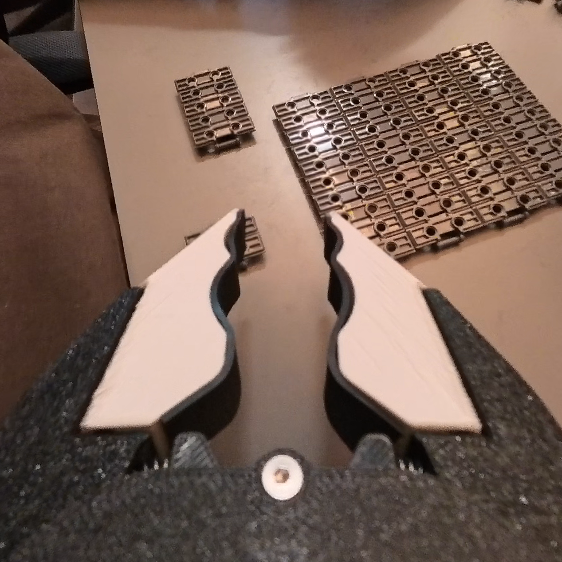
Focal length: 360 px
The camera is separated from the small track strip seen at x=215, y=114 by 215 millimeters.
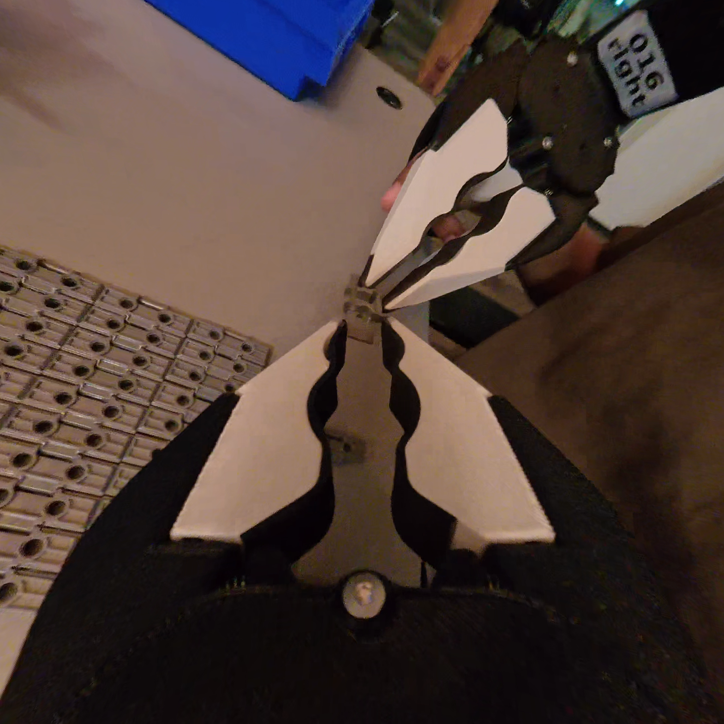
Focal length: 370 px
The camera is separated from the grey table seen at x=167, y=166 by 226 millimeters.
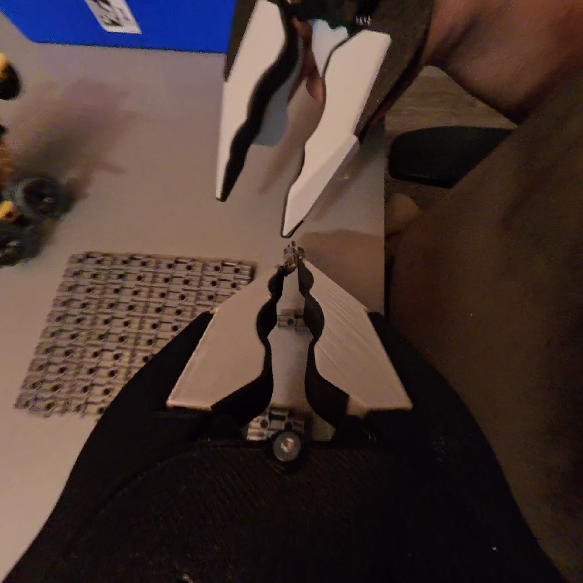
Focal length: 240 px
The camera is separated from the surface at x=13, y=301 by 203 millimeters.
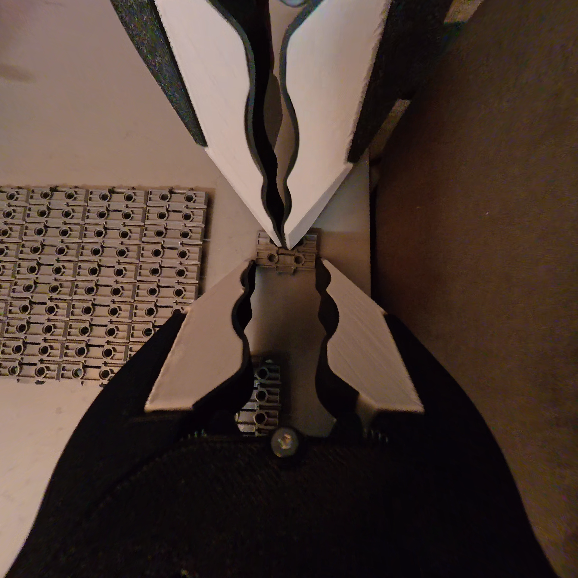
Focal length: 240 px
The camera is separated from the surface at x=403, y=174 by 154 millimeters.
